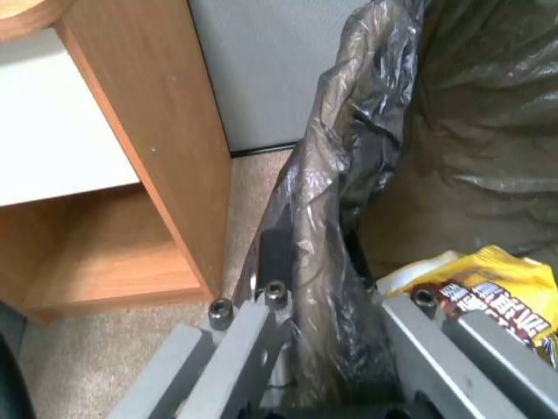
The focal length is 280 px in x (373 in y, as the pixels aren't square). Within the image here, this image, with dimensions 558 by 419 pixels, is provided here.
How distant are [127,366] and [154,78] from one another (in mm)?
423

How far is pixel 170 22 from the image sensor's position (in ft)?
1.43

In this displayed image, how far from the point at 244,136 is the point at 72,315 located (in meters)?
0.48

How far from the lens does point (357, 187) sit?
13.1 centimetres

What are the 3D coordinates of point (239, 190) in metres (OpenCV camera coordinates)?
(-0.095, -0.042, 0.706)

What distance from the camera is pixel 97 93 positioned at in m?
0.29

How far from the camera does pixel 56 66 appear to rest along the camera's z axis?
10.56 inches

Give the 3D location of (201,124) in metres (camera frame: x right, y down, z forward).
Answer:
(-0.147, -0.126, 0.544)

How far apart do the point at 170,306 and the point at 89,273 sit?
0.17 meters

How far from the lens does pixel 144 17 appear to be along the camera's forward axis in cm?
36.6

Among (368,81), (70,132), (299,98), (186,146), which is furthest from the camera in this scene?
(299,98)

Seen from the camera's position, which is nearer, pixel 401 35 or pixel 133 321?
pixel 401 35

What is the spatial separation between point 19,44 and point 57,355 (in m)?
0.52

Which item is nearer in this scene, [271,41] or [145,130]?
[145,130]

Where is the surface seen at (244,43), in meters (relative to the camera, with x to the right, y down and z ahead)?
(-0.064, -0.241, 0.540)

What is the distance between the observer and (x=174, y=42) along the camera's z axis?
445 millimetres

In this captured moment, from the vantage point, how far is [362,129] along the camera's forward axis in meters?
0.13

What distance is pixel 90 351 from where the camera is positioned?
0.58 meters

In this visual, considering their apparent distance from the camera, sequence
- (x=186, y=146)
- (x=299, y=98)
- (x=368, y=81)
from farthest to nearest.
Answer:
(x=299, y=98) > (x=186, y=146) > (x=368, y=81)

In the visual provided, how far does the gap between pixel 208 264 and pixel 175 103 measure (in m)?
0.22

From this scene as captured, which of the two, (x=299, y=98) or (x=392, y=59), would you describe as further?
(x=299, y=98)

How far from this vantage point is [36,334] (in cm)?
60.9

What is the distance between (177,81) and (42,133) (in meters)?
0.19
